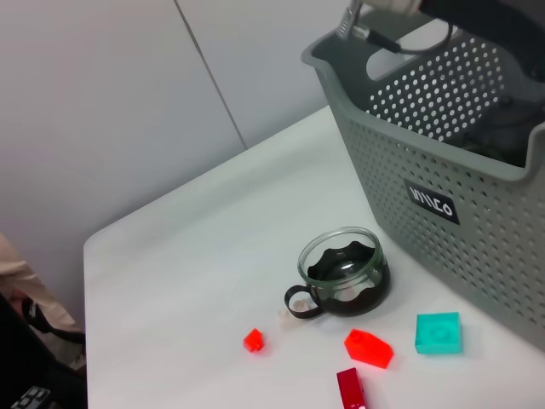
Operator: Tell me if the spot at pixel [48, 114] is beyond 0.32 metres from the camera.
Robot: Yes
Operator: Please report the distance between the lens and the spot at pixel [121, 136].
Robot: Approx. 0.789 metres
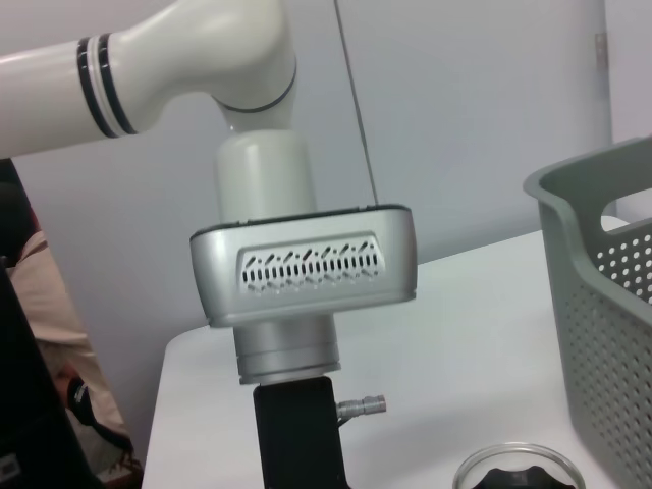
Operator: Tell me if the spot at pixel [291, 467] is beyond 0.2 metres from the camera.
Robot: Yes
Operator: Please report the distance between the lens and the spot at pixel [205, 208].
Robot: Approx. 0.741 metres
